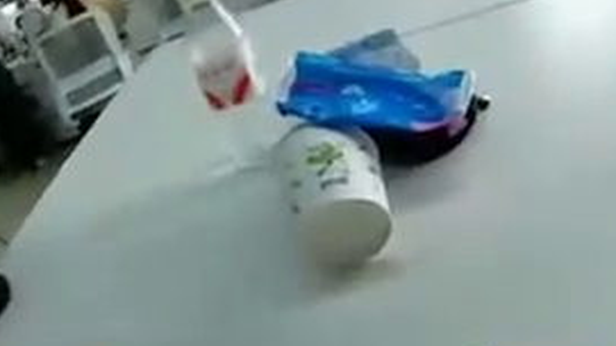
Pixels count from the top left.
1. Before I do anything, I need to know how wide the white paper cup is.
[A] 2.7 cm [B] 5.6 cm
B
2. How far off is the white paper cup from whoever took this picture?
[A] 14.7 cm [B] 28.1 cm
B
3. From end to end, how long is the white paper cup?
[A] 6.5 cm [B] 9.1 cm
B
